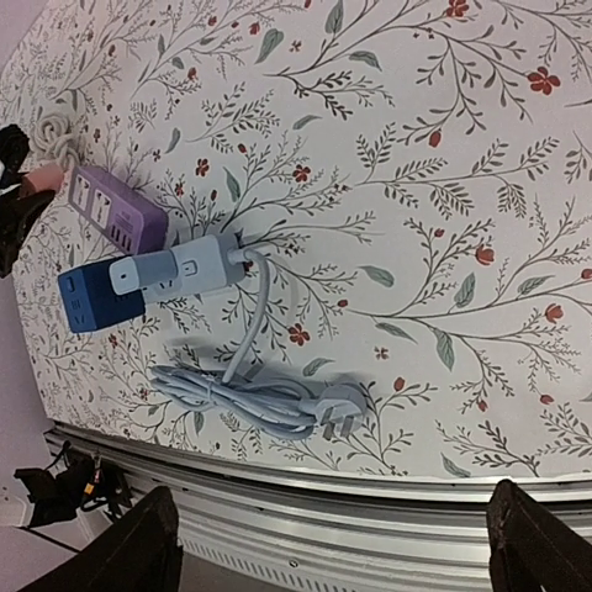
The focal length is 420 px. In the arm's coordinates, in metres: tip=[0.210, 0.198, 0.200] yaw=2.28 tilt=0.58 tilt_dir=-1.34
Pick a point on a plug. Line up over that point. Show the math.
Plug: pixel (341, 407)
Spot straight below the gripper: (479, 326)
Gap right in the picture ≈ -0.089 m
Gap up in the picture ≈ -0.064 m
Picture right, in the arm's axes = (cos(yaw), sin(yaw)) = (cos(2.28), sin(2.28)) = (-0.651, 0.759)
Picture up, in the arm's axes = (-sin(yaw), cos(yaw)) = (-0.759, -0.651)
Move = gap right × picture right + gap up × picture up = -0.089 × (-0.651, 0.759) + (-0.064) × (-0.759, -0.651) = (0.107, -0.026) m
New position = tip + move = (0.210, 0.198) + (0.107, -0.026) = (0.317, 0.172) m
Length of the move = √(0.107² + (-0.026)²) = 0.110 m
Lined up before moving (within 0.02 m)? 0.110 ≥ 0.02, so no
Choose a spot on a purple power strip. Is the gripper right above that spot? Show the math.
Purple power strip: pixel (126, 218)
Spot straight below the gripper: (479, 326)
Gap right in the picture ≈ -0.312 m
Gap up in the picture ≈ 0.078 m
Picture right, in the arm's axes = (cos(yaw), sin(yaw)) = (cos(2.28), sin(2.28)) = (-0.651, 0.759)
Picture up, in the arm's axes = (-sin(yaw), cos(yaw)) = (-0.759, -0.651)
Move = gap right × picture right + gap up × picture up = -0.312 × (-0.651, 0.759) + 0.078 × (-0.759, -0.651) = (0.144, -0.288) m
New position = tip + move = (0.210, 0.198) + (0.144, -0.288) = (0.354, -0.090) m
Length of the move = √(0.144² + (-0.288)²) = 0.322 m
Lined up (within 0.02 m)? 0.322 ≥ 0.02, so no
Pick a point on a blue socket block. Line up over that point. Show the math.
Blue socket block: pixel (94, 307)
Spot straight below the gripper: (479, 326)
Gap right in the picture ≈ -0.297 m
Gap up in the picture ≈ 0.002 m
Picture right, in the arm's axes = (cos(yaw), sin(yaw)) = (cos(2.28), sin(2.28)) = (-0.651, 0.759)
Picture up, in the arm's axes = (-sin(yaw), cos(yaw)) = (-0.759, -0.651)
Move = gap right × picture right + gap up × picture up = -0.297 × (-0.651, 0.759) + 0.002 × (-0.759, -0.651) = (0.192, -0.227) m
New position = tip + move = (0.210, 0.198) + (0.192, -0.227) = (0.402, -0.029) m
Length of the move = √(0.192² + (-0.227)²) = 0.297 m
Lined up before moving (within 0.02 m)? 0.297 ≥ 0.02, so no
